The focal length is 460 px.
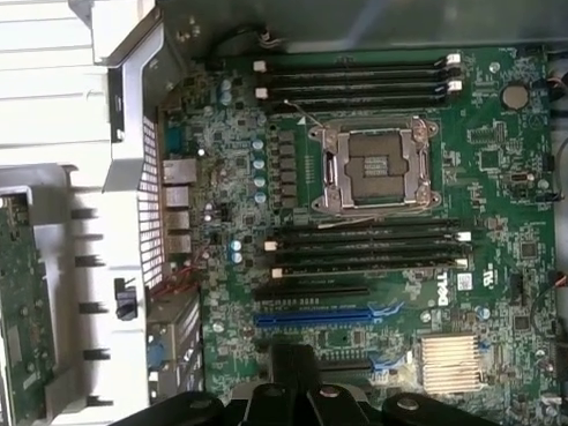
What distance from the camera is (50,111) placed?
1.200 ft

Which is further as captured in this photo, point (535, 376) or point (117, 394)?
point (535, 376)

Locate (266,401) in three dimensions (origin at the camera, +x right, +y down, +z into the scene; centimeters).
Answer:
(-0.4, 4.5, 10.8)

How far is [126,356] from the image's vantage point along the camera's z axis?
204mm

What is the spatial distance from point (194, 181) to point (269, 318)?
0.118 meters

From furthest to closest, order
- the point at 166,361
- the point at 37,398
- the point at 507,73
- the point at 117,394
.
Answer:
1. the point at 507,73
2. the point at 37,398
3. the point at 166,361
4. the point at 117,394

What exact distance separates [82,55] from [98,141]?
0.235 ft

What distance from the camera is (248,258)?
1.164ft

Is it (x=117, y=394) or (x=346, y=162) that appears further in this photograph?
(x=346, y=162)

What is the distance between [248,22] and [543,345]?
1.097 feet

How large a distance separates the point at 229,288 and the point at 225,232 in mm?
43

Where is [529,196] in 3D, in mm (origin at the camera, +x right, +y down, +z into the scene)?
(194, -13, 371)

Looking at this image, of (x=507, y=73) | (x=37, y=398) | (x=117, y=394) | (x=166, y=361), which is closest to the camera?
(x=117, y=394)

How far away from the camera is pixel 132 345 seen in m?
0.204

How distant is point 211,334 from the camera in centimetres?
35.4

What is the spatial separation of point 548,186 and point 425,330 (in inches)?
5.93

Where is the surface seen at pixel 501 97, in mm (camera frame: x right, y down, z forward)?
(170, -90, 365)

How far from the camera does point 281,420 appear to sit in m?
0.097

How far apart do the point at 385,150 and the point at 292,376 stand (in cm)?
25.7

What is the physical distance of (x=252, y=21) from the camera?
0.979 ft

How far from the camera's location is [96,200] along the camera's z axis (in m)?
0.368

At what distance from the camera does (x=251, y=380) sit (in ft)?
1.171
